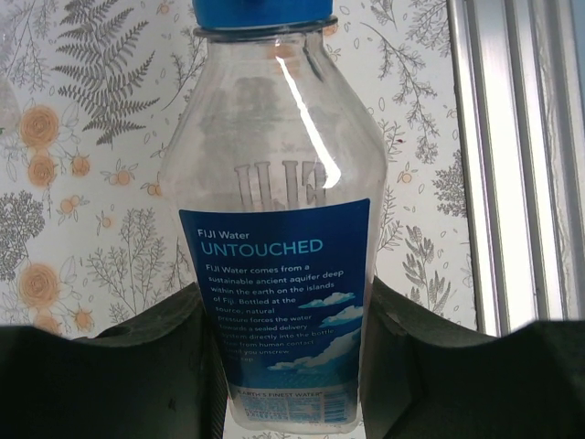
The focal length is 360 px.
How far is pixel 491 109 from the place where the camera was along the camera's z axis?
0.934 feet

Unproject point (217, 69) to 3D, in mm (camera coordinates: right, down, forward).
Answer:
(-15, -32, 75)

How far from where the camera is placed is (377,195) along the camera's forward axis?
7.9 cm

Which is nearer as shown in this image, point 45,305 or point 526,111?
point 526,111

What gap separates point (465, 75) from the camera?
0.944 ft

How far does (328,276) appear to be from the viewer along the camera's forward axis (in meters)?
0.081

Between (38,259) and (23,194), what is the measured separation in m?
0.063

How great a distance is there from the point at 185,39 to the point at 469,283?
318 millimetres

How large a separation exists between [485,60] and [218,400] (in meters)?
0.313

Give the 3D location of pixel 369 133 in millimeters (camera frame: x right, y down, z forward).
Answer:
(18, -19, 80)

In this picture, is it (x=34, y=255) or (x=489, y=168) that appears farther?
(x=34, y=255)

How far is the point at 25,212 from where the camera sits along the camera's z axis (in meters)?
0.330

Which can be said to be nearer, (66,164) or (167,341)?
(167,341)

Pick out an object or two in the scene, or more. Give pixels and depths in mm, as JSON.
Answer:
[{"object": "bottle", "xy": [275, 230], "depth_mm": 74}]

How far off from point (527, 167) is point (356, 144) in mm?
270

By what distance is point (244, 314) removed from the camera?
0.087 m

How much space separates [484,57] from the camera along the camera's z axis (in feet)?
0.940

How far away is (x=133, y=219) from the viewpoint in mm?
317
